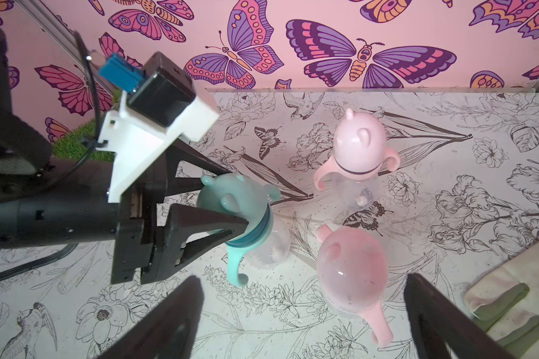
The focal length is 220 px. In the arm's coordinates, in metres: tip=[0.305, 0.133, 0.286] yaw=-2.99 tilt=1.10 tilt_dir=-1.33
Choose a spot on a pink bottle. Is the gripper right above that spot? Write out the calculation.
Pink bottle: at (352, 269)
Where the gripper would land: (335, 320)
Offset right in the image ≈ 0.025 m
Offset up in the image ≈ 0.025 m
Image right, in the arm's axes = (cos(yaw), sin(yaw)) = (cos(-2.99), sin(-2.99)) = (-0.989, -0.151)
Image up, in the arm's axes = (-sin(yaw), cos(yaw)) = (0.151, -0.989)
Move = offset right * image right + offset up * image up = 0.025 * (-0.989, -0.151) + 0.025 * (0.151, -0.989) = (-0.021, -0.029) m
Target = tip + move = (0.305, 0.133) + (-0.021, -0.029) = (0.284, 0.104) m
Length of the move = sqrt((-0.021)^2 + (-0.029)^2) = 0.036 m
Lined up (within 0.02 m)? 0.036 >= 0.02, so no
